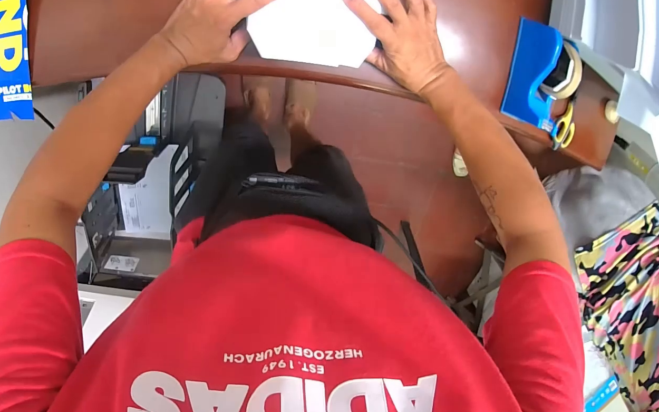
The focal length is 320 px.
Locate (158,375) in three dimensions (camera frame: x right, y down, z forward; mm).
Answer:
(-95, 96, 145)

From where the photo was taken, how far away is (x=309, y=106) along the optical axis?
1.159 meters

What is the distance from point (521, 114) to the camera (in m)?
0.400

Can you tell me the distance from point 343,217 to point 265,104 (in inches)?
30.30

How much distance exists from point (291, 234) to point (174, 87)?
62.9 centimetres

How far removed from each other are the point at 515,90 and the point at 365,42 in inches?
9.73

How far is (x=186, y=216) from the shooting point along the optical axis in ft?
1.595

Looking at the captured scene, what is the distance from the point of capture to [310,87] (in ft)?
3.675

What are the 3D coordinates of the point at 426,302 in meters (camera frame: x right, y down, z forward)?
(0.075, 0.071, 0.230)

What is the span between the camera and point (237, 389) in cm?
16.3

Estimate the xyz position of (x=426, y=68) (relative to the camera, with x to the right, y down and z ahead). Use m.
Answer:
(0.123, -0.168, 0.358)

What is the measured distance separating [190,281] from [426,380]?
199 mm

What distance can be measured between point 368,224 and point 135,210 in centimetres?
74.0

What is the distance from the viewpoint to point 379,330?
0.214m

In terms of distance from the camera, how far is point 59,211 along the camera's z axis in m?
0.194

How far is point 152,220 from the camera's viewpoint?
84.0 centimetres

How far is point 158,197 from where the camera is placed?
32.43 inches
